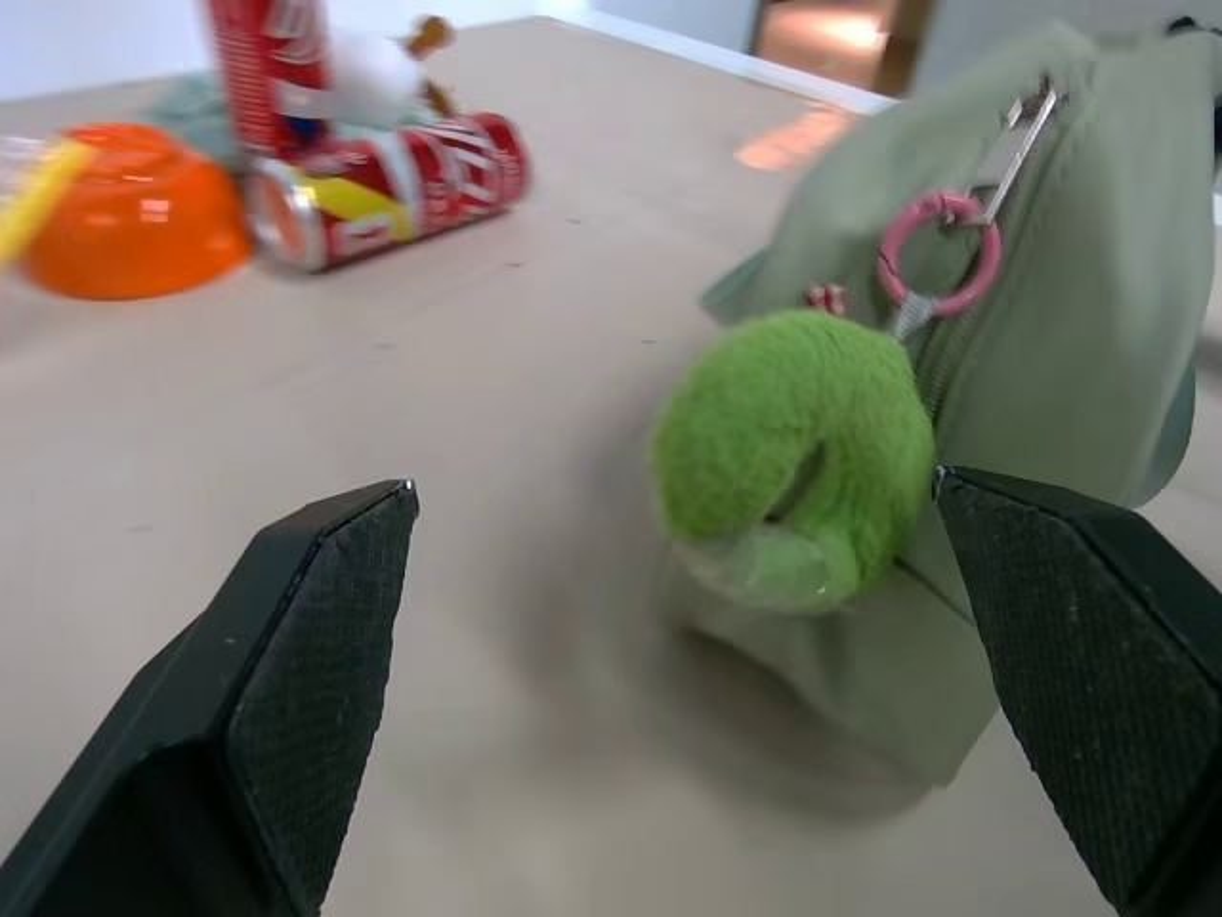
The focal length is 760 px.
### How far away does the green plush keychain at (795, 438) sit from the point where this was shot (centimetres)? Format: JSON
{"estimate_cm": 13.1}

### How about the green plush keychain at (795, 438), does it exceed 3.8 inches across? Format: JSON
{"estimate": false}

